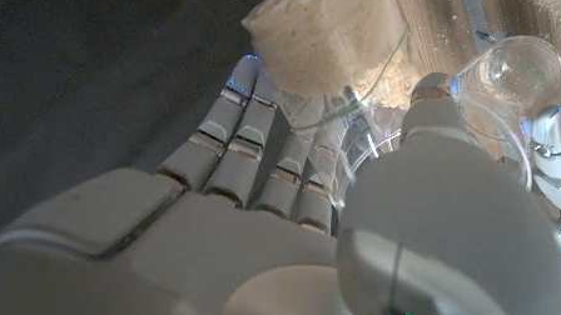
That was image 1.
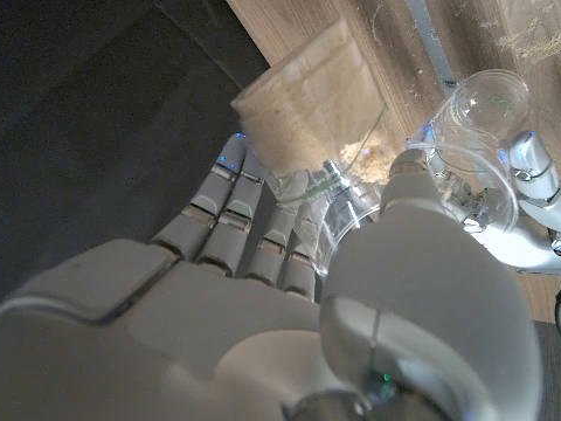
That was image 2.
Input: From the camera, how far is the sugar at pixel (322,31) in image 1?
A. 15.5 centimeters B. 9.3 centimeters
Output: B
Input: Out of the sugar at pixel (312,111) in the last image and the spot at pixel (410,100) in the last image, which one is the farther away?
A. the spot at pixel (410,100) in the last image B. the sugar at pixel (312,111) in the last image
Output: A
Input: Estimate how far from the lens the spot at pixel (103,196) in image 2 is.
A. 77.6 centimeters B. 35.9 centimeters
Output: B
